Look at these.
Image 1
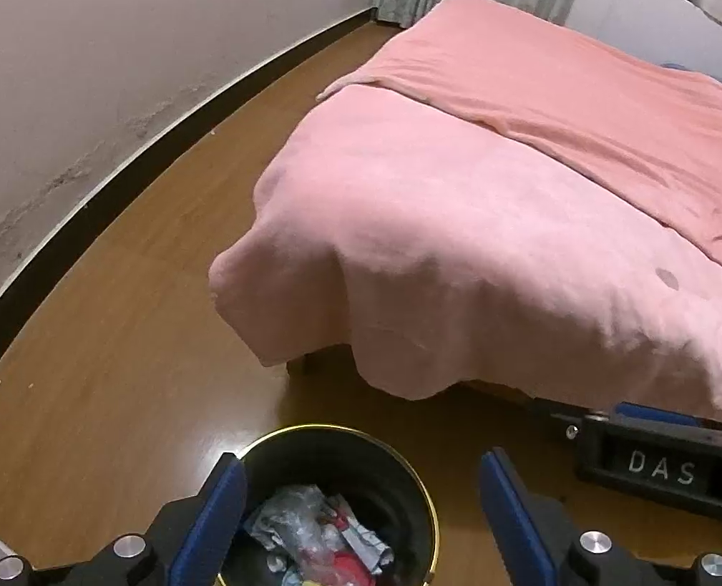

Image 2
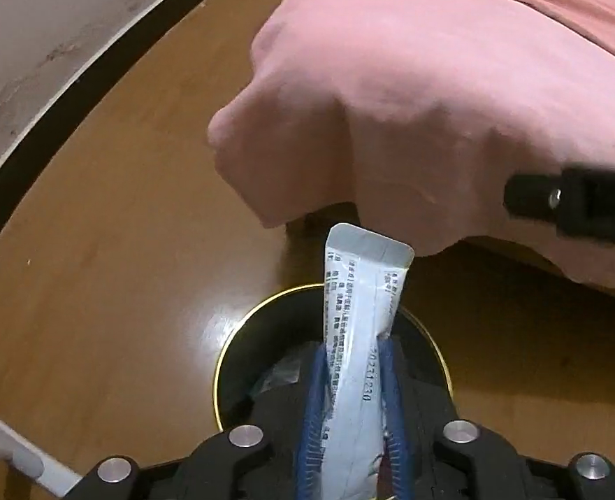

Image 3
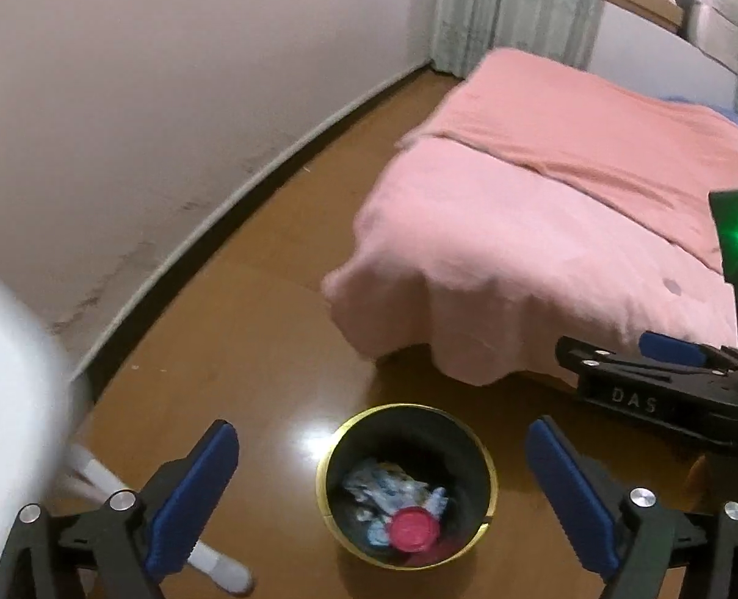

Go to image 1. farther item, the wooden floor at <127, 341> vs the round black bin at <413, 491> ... the wooden floor
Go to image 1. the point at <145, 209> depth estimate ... 104.2 cm
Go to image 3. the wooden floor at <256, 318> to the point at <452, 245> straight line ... 63.0 cm
